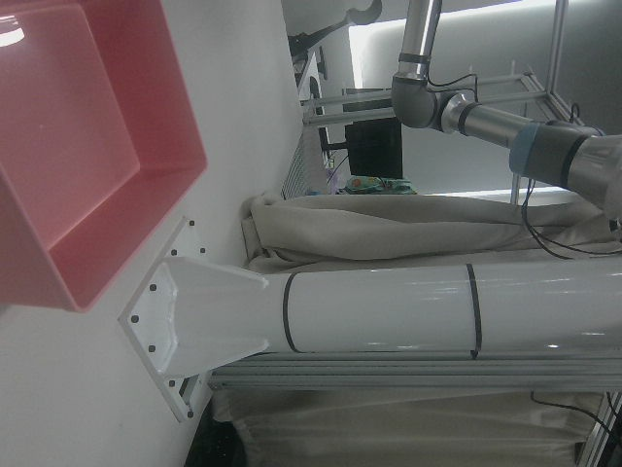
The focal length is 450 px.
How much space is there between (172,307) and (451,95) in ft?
3.150

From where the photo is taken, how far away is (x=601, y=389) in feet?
2.299

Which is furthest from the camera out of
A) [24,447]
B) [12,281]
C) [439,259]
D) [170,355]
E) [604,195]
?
[439,259]

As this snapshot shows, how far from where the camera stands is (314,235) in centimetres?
100.2

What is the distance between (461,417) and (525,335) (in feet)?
2.999

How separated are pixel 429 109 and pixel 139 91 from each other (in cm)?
87.5

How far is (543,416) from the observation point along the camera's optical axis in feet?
4.309

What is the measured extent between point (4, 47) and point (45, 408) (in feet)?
1.185

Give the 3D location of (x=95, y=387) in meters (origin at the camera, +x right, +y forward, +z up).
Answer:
(-0.257, 0.531, -0.185)

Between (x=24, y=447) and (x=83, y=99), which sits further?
(x=83, y=99)

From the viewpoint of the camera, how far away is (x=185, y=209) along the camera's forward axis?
0.777 metres

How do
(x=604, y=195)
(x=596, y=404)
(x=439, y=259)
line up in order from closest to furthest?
(x=604, y=195), (x=439, y=259), (x=596, y=404)

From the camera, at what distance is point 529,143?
943mm

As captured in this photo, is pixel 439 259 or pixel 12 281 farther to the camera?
pixel 439 259

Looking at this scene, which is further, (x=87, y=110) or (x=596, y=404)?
(x=596, y=404)

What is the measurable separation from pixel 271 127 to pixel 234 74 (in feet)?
0.971

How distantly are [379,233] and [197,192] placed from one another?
0.410m

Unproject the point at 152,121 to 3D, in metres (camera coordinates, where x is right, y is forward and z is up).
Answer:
(-0.220, 0.613, 0.151)

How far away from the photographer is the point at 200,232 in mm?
832

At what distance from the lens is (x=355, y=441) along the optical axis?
1.478 m

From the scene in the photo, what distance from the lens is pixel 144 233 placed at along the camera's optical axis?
48.4 centimetres

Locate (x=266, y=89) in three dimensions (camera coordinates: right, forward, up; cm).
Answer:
(-13.8, 132.9, 41.9)

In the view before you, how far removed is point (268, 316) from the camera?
0.650m
